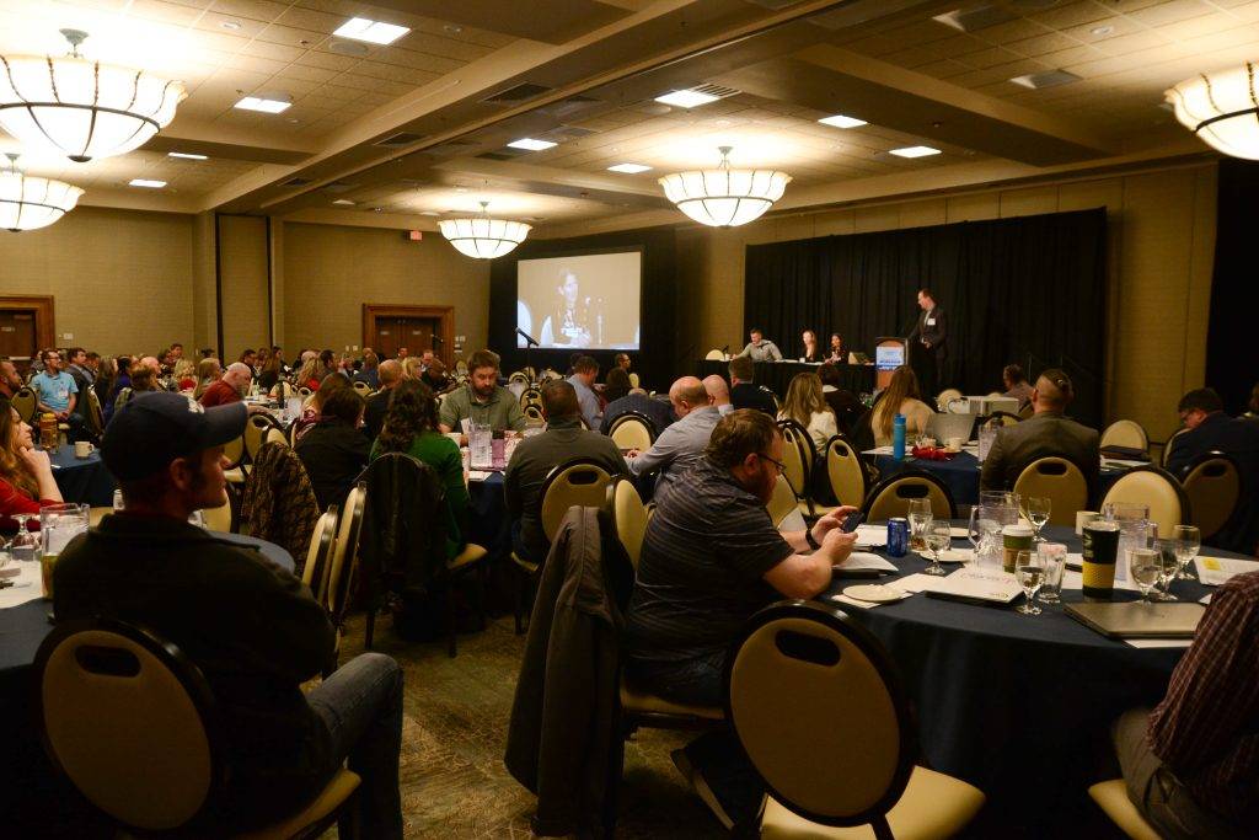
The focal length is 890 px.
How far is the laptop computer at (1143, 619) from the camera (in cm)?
226.0
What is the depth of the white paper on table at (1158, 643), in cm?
212.9
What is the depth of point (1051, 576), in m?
2.527
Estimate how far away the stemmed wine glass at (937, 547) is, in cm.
279.9
